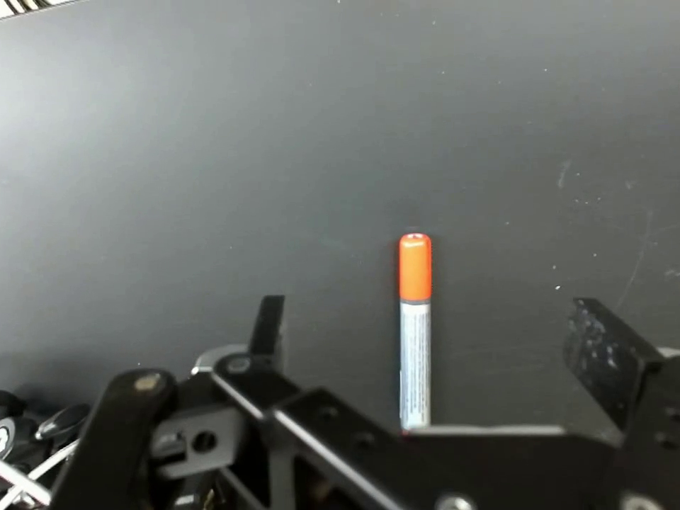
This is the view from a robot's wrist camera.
- How far into the scene is point (375, 260), counting from the camera? Use cm.
= 31.4
- Range to point (29, 278)? Use cm.
= 32.1
- Point (411, 293) — depth? Use cm.
= 31.2
- Is point (240, 271) nearer than 40 cm to the camera or not? Write 1 for yes and 0 for no.
= 1
- Find the depth of point (237, 122). Use cm.
= 29.5
- Need depth of point (539, 25) from the camera. Use cm.
= 28.1
- how far away is point (521, 319) from the camera in this shot
Use cm.
= 32.1
